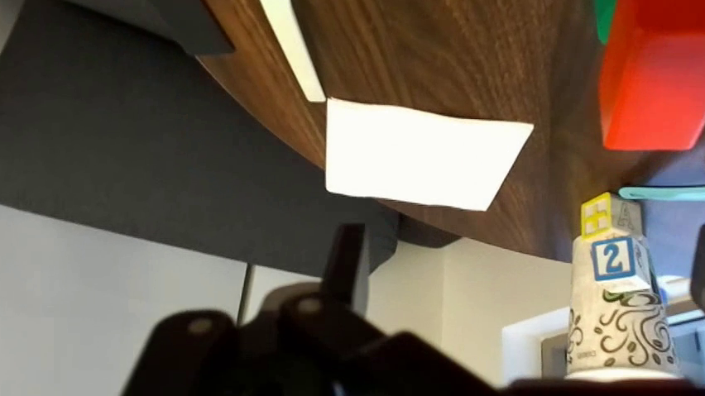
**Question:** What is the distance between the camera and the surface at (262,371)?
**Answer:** about 11.5 cm

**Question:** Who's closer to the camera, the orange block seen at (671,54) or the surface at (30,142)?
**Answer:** the orange block seen at (671,54)

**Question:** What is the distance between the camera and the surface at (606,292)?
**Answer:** about 38.5 cm

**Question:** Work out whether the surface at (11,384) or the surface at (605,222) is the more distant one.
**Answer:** the surface at (11,384)

